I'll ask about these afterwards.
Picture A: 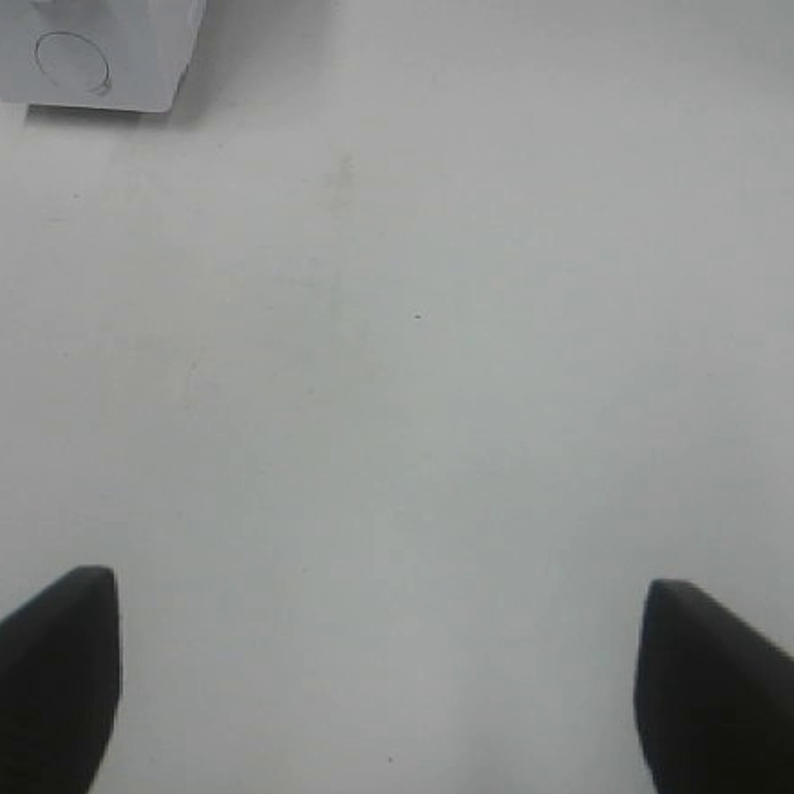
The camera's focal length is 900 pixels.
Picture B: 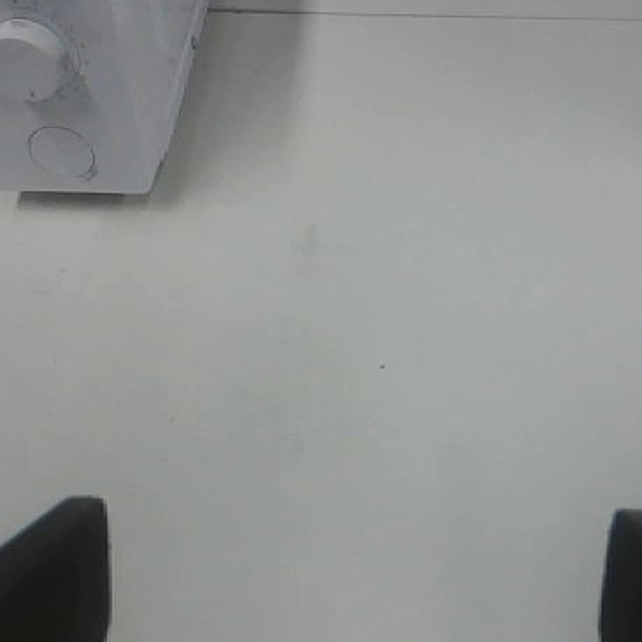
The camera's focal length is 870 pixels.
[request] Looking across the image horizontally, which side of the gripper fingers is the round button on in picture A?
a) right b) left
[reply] b
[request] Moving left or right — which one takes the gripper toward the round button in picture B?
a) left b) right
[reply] a
